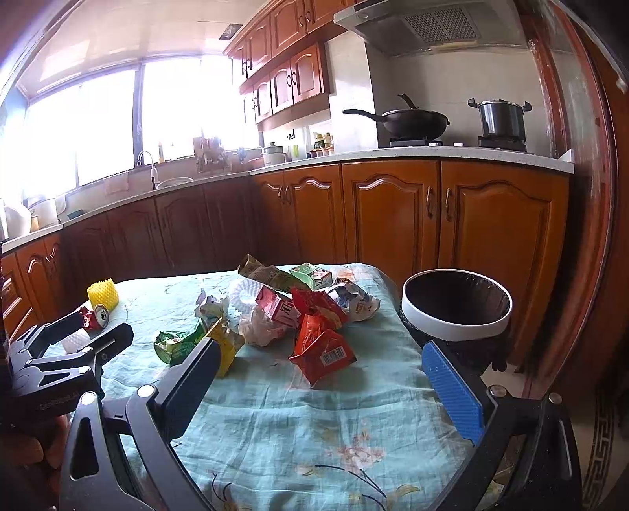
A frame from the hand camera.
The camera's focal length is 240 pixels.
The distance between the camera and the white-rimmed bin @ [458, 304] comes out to 42cm.
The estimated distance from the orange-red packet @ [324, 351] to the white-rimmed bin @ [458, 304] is 32cm.
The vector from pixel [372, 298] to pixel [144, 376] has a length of 35cm.
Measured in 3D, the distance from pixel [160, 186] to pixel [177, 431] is 180cm.
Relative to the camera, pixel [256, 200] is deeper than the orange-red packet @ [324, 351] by 129cm.
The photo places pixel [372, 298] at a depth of 35cm.
